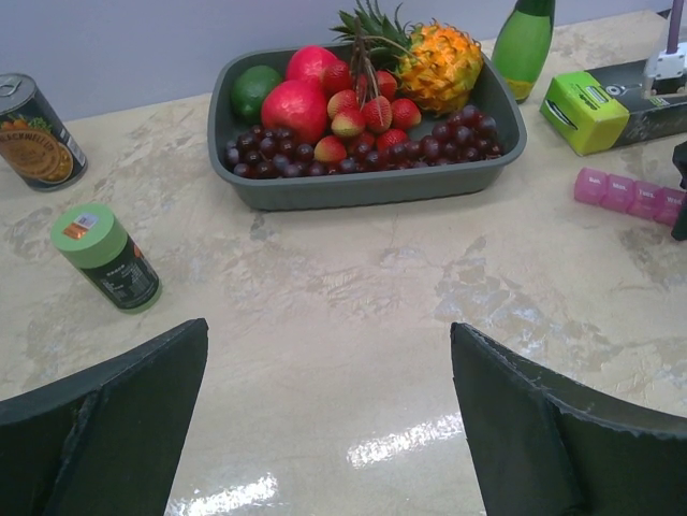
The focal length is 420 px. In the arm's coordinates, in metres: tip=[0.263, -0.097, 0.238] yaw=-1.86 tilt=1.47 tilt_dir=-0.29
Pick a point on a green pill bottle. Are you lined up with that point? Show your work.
Green pill bottle: pixel (89, 235)
Spot straight below the gripper: (347, 458)
Offset right in the picture ≈ -0.200 m
Offset up in the picture ≈ 0.144 m
Picture right, in the arm's axes = (cos(yaw), sin(yaw)) = (cos(-1.86), sin(-1.86)) = (-0.285, -0.958)
Picture up, in the arm's axes = (-sin(yaw), cos(yaw)) = (0.958, -0.285)
Move = offset right × picture right + offset up × picture up = -0.200 × (-0.285, -0.958) + 0.144 × (0.958, -0.285) = (0.195, 0.151) m
Goal = tip + move = (0.263, -0.097) + (0.195, 0.151) = (0.458, 0.054) m
Distance to move = √(0.195² + 0.151²) = 0.247 m
Lined up (within 0.02 m)? 0.247 ≥ 0.02, so no
